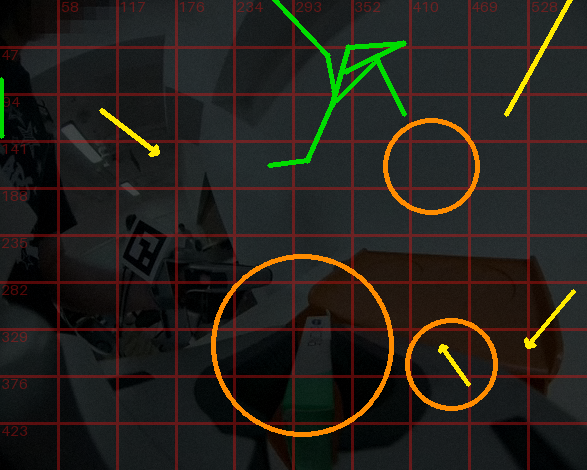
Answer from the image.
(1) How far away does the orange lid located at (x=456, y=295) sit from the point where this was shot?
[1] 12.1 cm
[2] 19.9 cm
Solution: [1] 12.1 cm
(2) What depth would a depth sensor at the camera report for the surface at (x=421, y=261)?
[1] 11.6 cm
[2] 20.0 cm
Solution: [2] 20.0 cm
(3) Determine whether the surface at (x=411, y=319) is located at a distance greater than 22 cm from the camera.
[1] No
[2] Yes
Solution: [1] No
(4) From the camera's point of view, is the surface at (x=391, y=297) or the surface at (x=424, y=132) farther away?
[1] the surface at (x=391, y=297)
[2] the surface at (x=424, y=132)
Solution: [2] the surface at (x=424, y=132)
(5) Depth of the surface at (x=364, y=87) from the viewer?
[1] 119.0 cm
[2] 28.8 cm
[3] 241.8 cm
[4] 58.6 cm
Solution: [2] 28.8 cm
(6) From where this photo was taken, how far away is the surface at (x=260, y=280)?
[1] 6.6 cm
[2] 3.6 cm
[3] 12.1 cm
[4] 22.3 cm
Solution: [4] 22.3 cm
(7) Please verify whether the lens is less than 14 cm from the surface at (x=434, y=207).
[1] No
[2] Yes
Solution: [1] No
